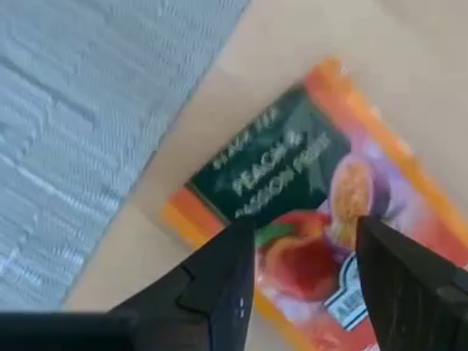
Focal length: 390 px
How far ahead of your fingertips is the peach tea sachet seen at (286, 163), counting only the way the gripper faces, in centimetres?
1.2
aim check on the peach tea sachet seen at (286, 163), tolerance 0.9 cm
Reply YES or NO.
NO
